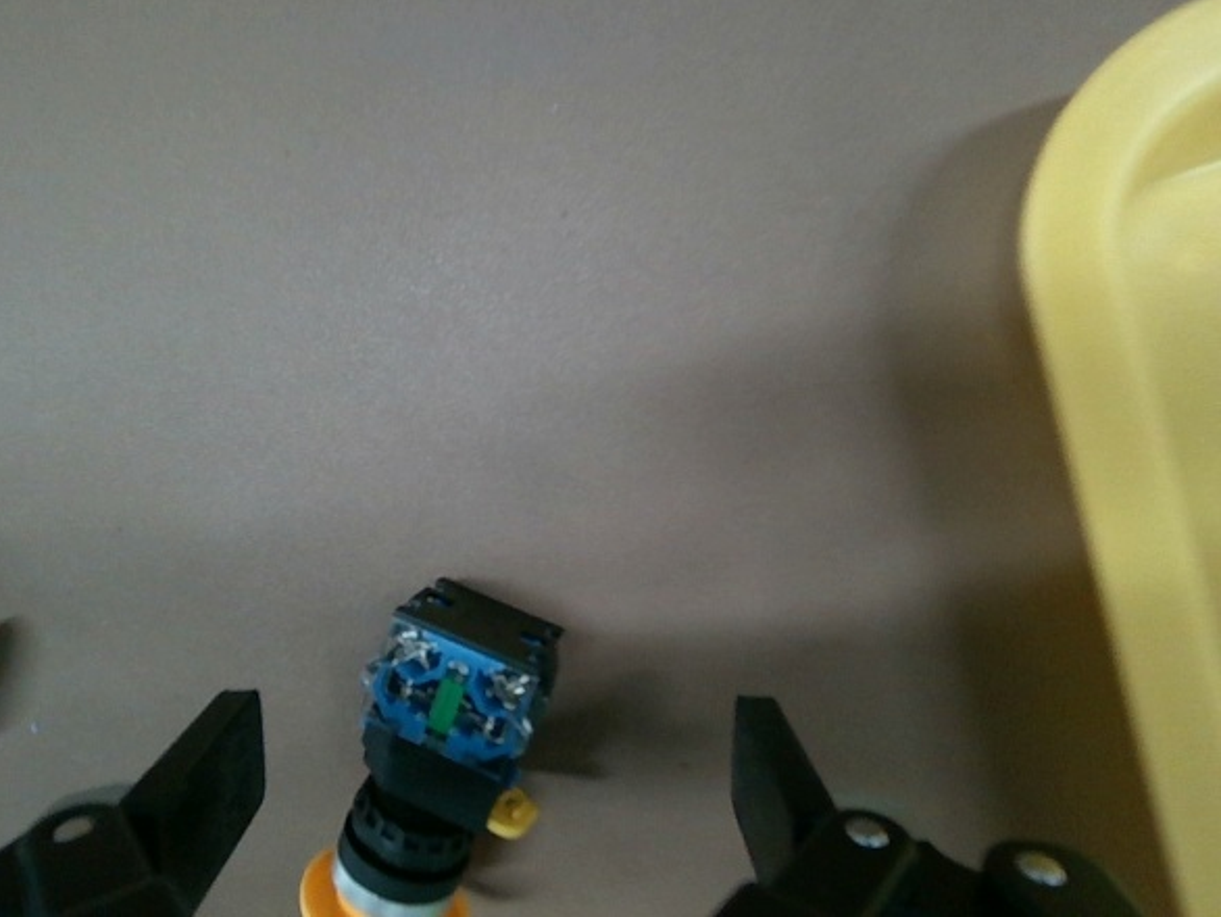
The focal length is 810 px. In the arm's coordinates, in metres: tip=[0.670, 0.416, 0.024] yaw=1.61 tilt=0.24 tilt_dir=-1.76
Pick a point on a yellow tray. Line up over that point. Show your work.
Yellow tray: pixel (1126, 363)
Where the gripper would land: (506, 713)
Offset right in the image ≈ 0.108 m
Offset up in the image ≈ 0.069 m
Image right, in the arm's axes = (cos(yaw), sin(yaw)) = (cos(1.61), sin(1.61)) = (-0.039, 0.999)
Image up, in the arm's axes = (-sin(yaw), cos(yaw)) = (-0.999, -0.039)
Move = offset right × image right + offset up × image up = 0.108 × (-0.039, 0.999) + 0.069 × (-0.999, -0.039) = (-0.073, 0.105) m
New position = tip + move = (0.670, 0.416) + (-0.073, 0.105) = (0.597, 0.521) m
Length of the move = √((-0.073)² + 0.105²) = 0.128 m
Lined up already (within 0.02 m)? 0.128 ≥ 0.02, so no
